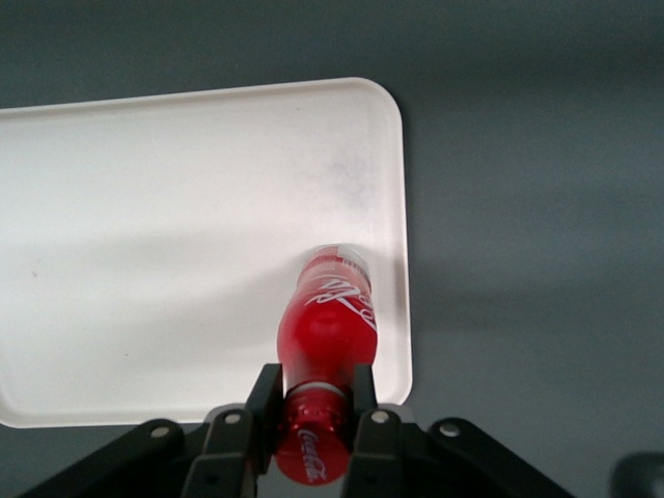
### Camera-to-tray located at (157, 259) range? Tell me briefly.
Around 32.1 cm.

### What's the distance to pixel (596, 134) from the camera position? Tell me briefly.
Estimated at 28.7 cm.

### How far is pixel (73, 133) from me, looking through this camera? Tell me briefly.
Maybe 30.1 cm.

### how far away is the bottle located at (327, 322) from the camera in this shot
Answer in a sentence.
I'd say 17.9 cm.

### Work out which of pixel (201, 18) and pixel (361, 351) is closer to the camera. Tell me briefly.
Going with pixel (361, 351).

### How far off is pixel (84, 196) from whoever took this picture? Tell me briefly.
31.2 cm.

